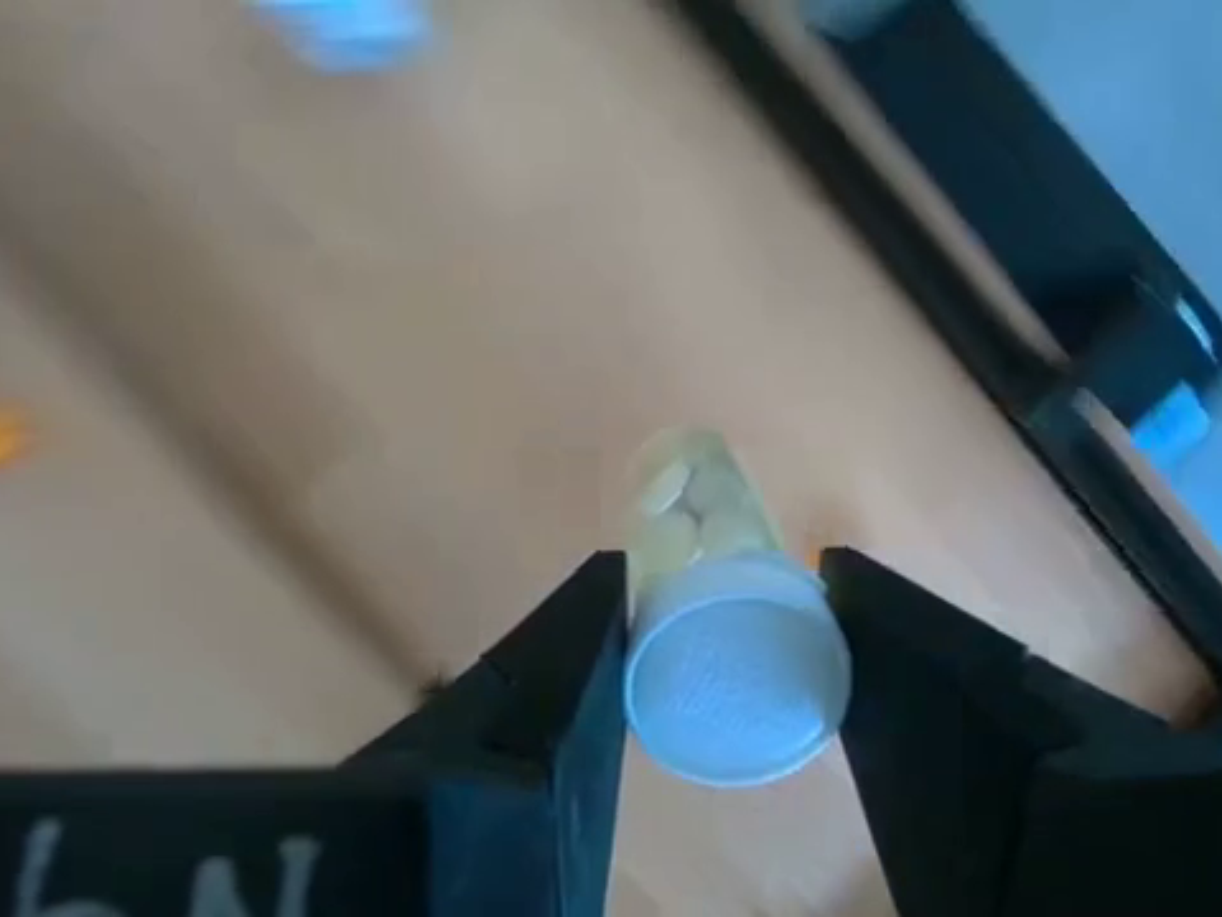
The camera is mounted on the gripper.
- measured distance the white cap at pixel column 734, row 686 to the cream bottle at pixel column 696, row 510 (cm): 3.4
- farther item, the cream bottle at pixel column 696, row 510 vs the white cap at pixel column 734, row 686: cream bottle
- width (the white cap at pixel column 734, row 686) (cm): 2.4
